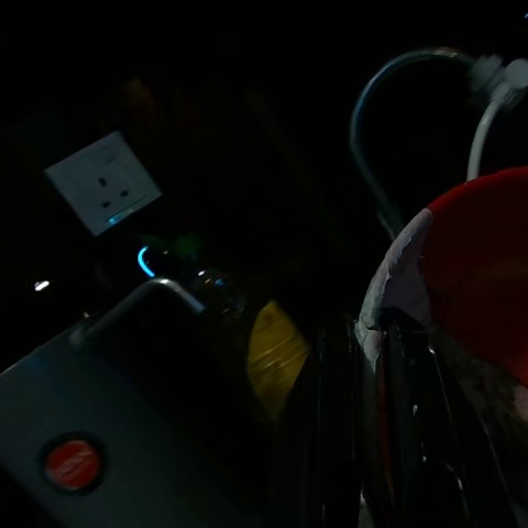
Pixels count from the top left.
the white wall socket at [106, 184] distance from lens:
45.2 centimeters
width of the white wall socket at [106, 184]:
7.9 centimeters
